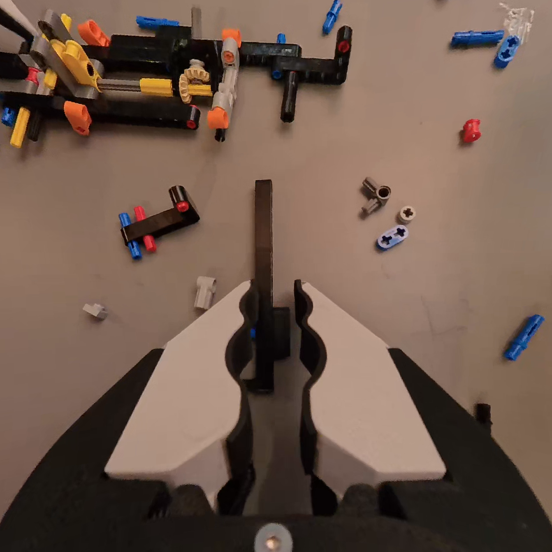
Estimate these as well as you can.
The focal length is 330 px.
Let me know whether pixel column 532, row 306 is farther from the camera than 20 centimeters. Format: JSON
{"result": false}

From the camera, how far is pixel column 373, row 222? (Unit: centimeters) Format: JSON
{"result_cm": 16.9}

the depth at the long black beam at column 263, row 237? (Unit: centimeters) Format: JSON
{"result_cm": 16.4}

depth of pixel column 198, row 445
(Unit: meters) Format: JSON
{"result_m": 0.063}

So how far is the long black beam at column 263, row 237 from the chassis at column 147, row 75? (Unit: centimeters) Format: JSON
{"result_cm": 11.6}

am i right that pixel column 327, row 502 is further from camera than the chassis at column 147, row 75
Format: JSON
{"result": false}

